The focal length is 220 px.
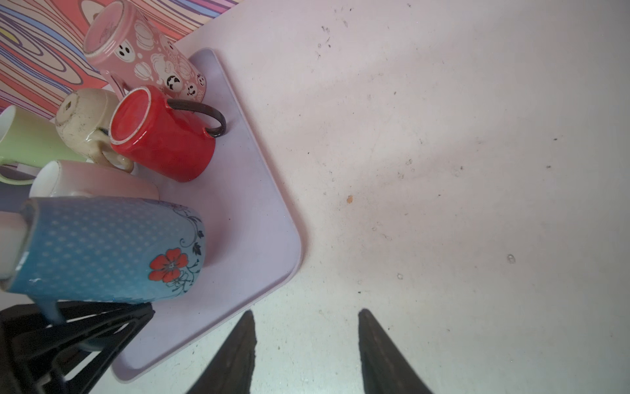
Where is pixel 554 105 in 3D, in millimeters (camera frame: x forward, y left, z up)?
(176, -202, 68)

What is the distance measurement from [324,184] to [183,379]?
0.787ft

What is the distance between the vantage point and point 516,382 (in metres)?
0.143

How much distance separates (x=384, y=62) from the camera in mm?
246

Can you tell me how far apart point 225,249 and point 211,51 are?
30.4 cm

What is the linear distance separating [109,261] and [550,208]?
0.320 meters

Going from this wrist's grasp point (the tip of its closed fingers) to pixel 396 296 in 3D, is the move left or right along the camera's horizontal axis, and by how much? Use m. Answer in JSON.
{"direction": "right", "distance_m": 0.078}

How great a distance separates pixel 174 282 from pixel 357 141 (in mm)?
212

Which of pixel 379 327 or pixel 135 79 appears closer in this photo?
pixel 379 327

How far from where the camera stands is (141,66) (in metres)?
0.268

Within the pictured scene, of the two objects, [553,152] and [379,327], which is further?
[553,152]

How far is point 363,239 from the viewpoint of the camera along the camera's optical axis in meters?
0.202

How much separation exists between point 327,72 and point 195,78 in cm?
20.0

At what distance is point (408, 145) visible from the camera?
0.210 metres

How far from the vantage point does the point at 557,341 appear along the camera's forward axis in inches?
5.56

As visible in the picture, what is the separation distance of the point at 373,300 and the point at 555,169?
16.6cm

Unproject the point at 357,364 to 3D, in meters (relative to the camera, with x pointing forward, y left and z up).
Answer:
(0.177, -0.045, -0.127)

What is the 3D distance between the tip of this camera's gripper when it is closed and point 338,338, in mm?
117

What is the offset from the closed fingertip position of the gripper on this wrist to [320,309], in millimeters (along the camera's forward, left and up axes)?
(105, -17, -45)

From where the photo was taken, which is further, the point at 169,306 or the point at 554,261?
the point at 169,306

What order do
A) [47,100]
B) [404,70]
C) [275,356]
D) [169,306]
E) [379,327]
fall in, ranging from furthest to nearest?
[47,100]
[169,306]
[404,70]
[275,356]
[379,327]

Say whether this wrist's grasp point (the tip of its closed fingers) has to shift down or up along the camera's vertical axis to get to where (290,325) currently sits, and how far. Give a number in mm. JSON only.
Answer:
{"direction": "down", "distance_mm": 62}

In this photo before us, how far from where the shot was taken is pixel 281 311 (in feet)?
0.694

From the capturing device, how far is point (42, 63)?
481mm

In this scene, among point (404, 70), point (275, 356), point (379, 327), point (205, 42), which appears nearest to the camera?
point (379, 327)

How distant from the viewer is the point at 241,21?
369mm

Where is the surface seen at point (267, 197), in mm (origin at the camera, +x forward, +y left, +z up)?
(250, 40, -2)
